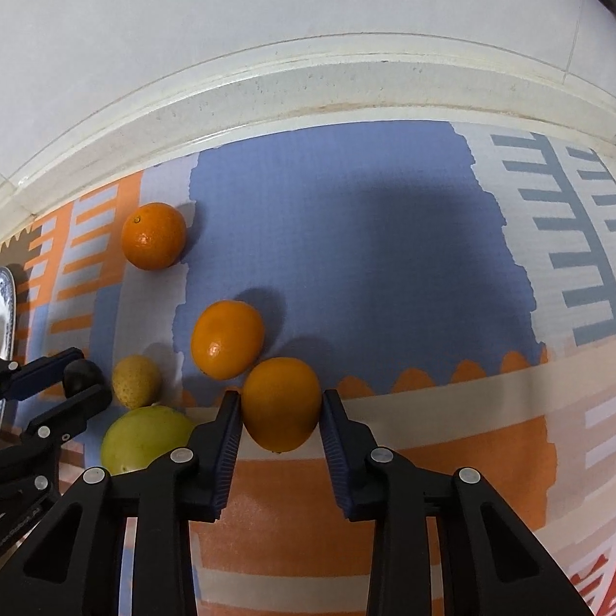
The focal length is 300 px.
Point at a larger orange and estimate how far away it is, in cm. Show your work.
Pixel: (228, 335)
Endpoints: (209, 375), (245, 303)
Size in the image = sqrt((245 - 209)**2 + (375 - 303)**2) = 80 px
Actual size ~ 3.4 cm
Distance from the camera = focal length * actual size / size in the image = 300 * 3.4 / 80 = 12.8 cm
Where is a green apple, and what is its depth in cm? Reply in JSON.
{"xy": [139, 437], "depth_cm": 9.9}
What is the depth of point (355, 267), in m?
0.145
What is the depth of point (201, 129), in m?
0.202
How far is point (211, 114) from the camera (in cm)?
19.0
